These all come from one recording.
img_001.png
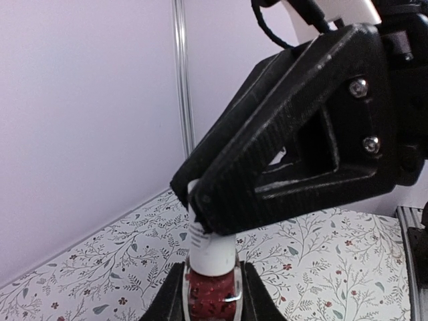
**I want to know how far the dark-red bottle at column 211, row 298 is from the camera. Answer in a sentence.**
The z-distance from the camera to the dark-red bottle at column 211, row 298 is 65 millimeters.

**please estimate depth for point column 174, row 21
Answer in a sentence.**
Looking through the camera, point column 174, row 21 is about 704 millimeters away.

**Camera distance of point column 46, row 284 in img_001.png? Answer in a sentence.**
The camera's distance to point column 46, row 284 in img_001.png comes out to 339 millimeters.

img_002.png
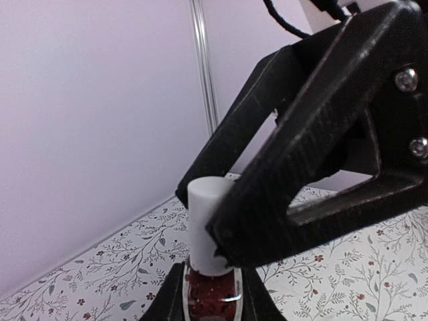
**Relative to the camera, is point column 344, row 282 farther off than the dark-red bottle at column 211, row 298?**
Yep

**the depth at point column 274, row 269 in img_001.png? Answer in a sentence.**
The estimated depth of point column 274, row 269 in img_001.png from the camera is 393 millimeters.

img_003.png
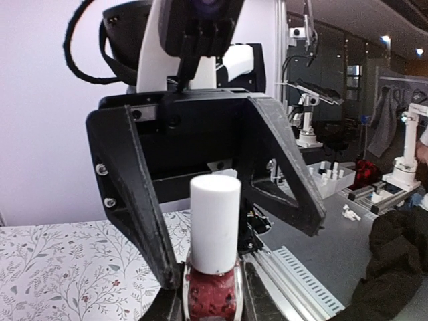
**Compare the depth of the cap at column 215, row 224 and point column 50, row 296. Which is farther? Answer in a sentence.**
Of the two, the cap at column 215, row 224 and point column 50, row 296, the farther is point column 50, row 296.

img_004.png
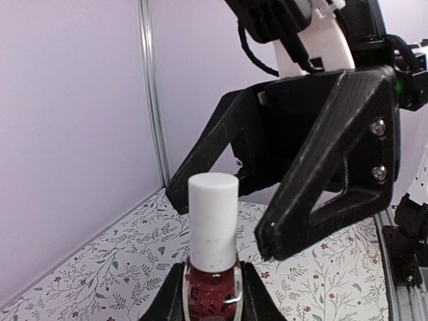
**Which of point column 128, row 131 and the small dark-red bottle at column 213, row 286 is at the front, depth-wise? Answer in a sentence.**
Between the small dark-red bottle at column 213, row 286 and point column 128, row 131, the nearer to the camera turns out to be the small dark-red bottle at column 213, row 286.

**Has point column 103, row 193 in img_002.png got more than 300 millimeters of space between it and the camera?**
Yep

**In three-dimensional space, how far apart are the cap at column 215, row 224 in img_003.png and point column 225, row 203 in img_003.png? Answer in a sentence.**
The estimated distance from point column 225, row 203 in img_003.png to the cap at column 215, row 224 in img_003.png is 7 millimeters.

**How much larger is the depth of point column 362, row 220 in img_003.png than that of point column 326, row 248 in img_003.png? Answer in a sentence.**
Point column 362, row 220 in img_003.png is farther from the camera than point column 326, row 248 in img_003.png by 92 millimeters.

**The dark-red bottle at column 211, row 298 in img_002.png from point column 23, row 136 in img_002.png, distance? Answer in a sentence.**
Point column 23, row 136 in img_002.png lies at a distance from the dark-red bottle at column 211, row 298 in img_002.png of about 504 millimeters.

